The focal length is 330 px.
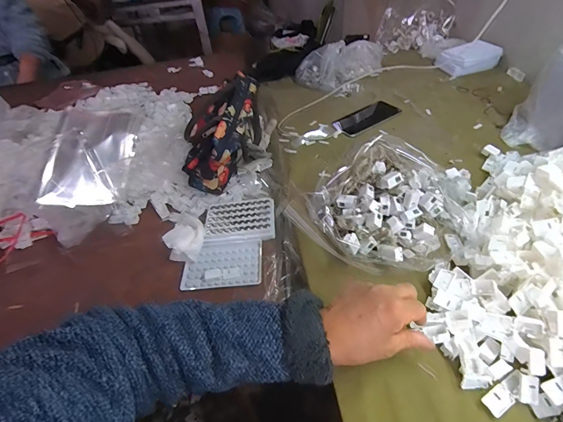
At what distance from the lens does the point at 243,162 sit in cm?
72.0

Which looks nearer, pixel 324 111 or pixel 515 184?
pixel 515 184

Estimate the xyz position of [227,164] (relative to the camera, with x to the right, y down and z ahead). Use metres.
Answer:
(-0.105, -0.090, 0.640)

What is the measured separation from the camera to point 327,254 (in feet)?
1.571

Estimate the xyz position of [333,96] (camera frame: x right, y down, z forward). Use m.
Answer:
(0.131, -0.291, 0.843)

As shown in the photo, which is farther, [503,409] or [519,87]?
[519,87]

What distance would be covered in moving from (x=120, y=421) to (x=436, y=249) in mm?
438

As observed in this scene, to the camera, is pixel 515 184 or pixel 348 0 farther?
pixel 348 0

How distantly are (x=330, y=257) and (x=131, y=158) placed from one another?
457mm

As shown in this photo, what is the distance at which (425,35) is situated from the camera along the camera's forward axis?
40.12 inches

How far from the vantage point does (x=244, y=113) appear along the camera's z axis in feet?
2.024

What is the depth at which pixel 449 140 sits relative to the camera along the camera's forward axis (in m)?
0.677

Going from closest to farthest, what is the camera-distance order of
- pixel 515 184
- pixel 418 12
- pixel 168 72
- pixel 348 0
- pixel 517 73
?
pixel 515 184 < pixel 517 73 < pixel 418 12 < pixel 168 72 < pixel 348 0

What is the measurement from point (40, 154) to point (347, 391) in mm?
736

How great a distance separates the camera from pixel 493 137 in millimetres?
674

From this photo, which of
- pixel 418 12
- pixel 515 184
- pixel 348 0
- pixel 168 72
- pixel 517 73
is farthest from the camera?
pixel 348 0

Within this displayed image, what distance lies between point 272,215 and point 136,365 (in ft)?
1.134

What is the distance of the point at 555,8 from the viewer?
0.738 m

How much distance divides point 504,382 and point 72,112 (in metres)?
0.953

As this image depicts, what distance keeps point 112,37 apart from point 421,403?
93.26 inches

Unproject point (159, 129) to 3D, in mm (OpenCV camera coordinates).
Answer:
(-278, -186, 760)

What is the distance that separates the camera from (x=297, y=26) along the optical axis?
2.509 meters

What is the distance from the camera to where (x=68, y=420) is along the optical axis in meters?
0.234
